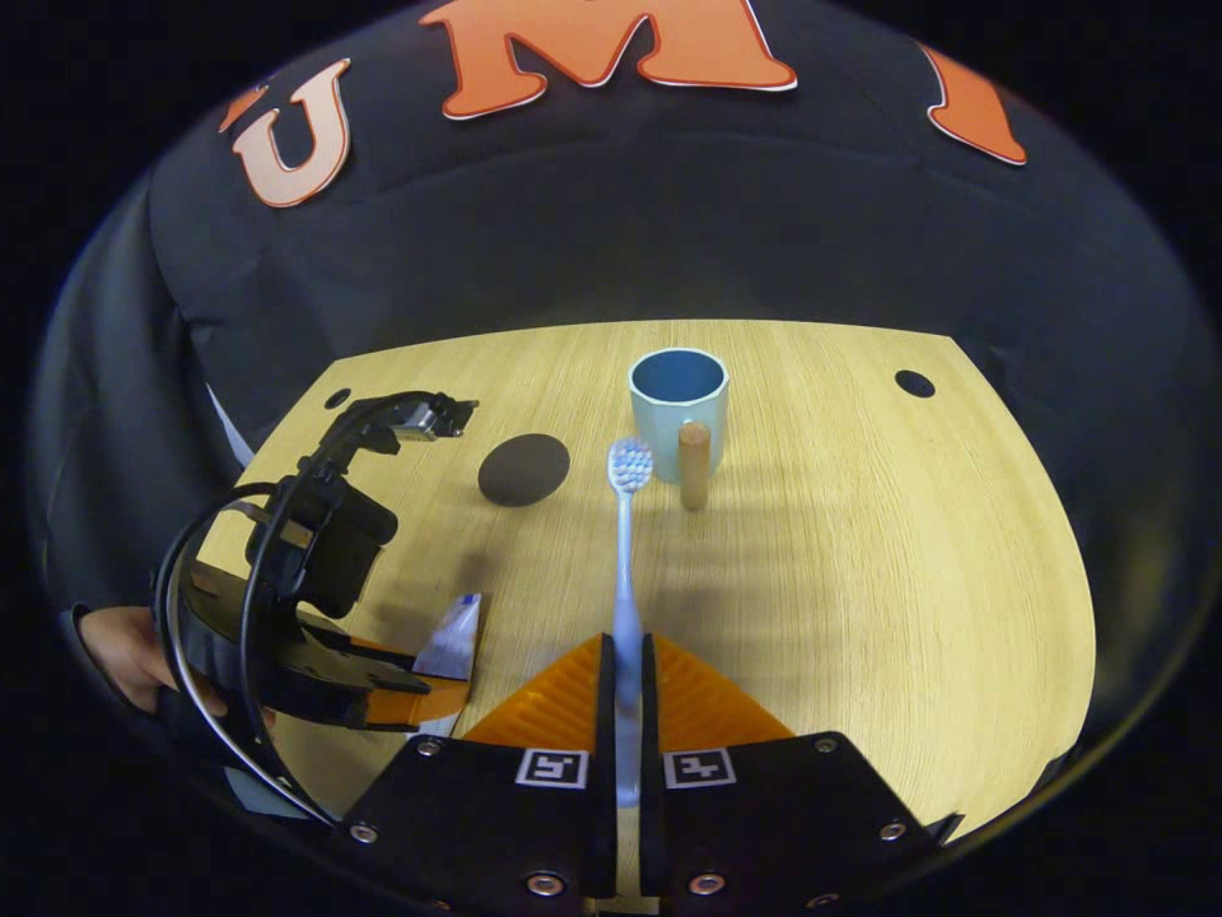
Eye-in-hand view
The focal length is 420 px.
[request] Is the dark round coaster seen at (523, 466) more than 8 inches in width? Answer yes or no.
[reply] No.
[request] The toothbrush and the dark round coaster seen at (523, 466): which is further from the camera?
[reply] The dark round coaster.
